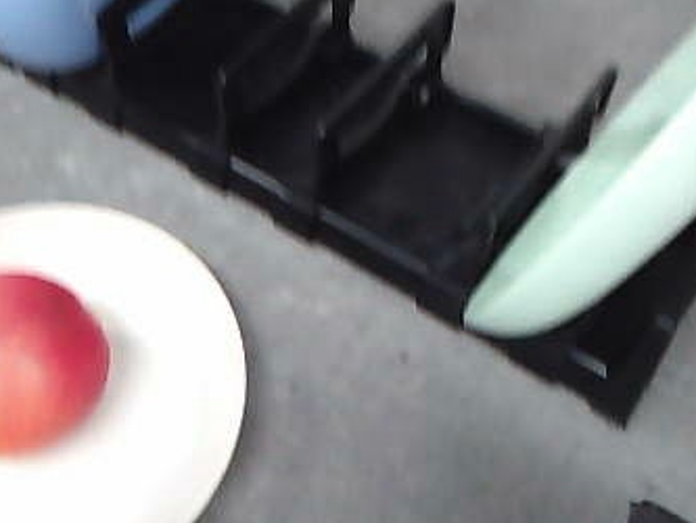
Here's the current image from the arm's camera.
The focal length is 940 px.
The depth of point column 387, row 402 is forty-two centimetres.
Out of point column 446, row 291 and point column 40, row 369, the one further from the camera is point column 446, row 291.
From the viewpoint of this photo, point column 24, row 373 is thirty-six centimetres away.
